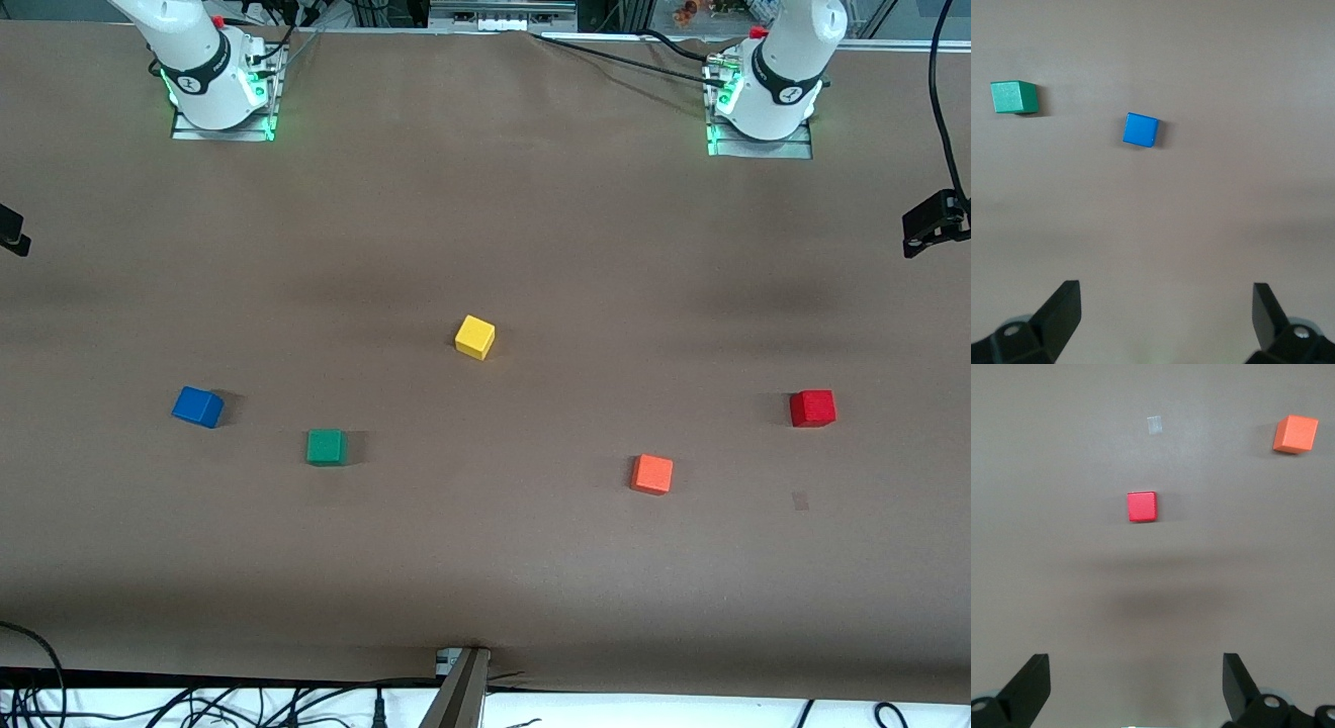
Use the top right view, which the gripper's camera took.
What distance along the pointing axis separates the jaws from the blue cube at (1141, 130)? 13.6 inches.
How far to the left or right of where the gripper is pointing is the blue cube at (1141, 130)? Left: 2.6 inches.
